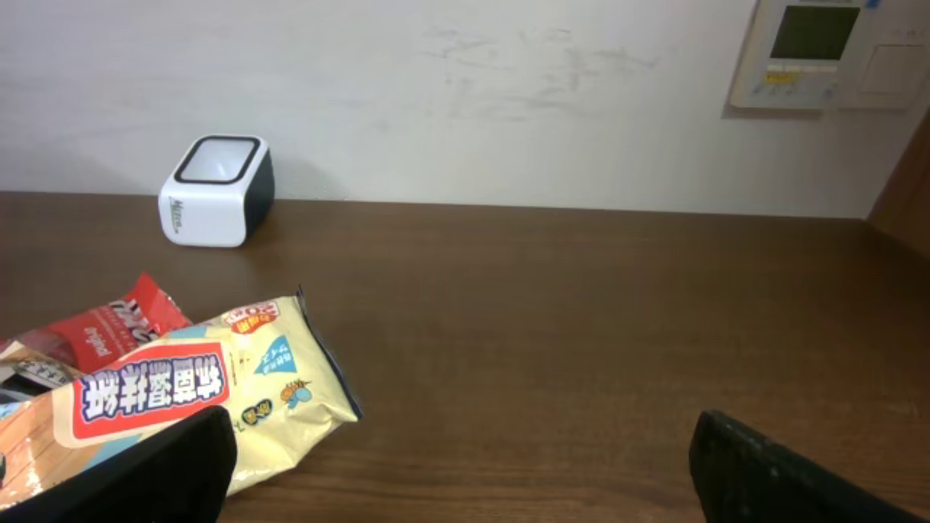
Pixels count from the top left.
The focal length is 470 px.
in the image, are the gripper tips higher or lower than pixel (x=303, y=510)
higher
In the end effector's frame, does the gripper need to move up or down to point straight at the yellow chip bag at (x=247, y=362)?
down
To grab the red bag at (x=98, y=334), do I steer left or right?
left
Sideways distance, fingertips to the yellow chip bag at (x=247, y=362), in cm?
13.3cm to the left
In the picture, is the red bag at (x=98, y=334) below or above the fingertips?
above
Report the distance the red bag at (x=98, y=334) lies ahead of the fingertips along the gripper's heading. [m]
0.194m
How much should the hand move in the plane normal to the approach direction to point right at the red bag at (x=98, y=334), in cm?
24.8cm to the left, 10.8cm down
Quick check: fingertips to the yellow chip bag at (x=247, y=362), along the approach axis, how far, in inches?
6.5in
